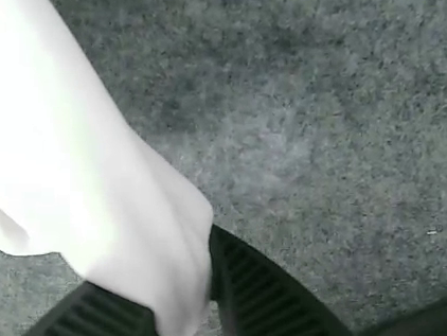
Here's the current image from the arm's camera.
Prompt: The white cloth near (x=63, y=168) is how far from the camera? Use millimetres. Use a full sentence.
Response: In camera coordinates, the white cloth near (x=63, y=168) has a depth of 109 mm.

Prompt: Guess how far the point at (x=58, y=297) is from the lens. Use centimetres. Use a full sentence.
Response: Seen from the camera, the point at (x=58, y=297) lies at a depth of 21.2 cm.

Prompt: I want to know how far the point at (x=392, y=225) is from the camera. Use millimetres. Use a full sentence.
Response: The point at (x=392, y=225) sits 193 mm from the camera.

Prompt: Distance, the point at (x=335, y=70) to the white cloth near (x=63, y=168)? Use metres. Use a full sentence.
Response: The white cloth near (x=63, y=168) lies at a distance from the point at (x=335, y=70) of about 0.102 m.

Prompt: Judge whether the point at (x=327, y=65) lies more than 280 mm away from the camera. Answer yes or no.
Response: No.

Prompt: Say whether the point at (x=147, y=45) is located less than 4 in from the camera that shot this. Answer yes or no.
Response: No.

